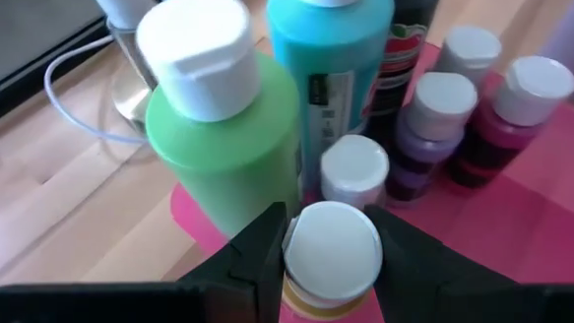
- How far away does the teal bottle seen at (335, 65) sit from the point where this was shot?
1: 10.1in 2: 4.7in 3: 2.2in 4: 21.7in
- 2: 4.7in
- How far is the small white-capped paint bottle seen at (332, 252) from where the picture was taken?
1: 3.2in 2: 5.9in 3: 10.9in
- 1: 3.2in
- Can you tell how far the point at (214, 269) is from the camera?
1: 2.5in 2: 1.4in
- 1: 2.5in
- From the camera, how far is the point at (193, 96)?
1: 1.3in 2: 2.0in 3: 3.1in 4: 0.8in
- 3: 3.1in
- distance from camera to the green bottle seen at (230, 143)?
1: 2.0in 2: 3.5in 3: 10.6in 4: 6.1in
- 2: 3.5in
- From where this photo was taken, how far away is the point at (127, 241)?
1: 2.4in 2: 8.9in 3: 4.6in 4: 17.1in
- 2: 8.9in
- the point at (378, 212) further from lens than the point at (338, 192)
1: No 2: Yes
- 1: No
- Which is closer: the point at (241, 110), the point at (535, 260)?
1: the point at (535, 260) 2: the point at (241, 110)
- 2: the point at (241, 110)
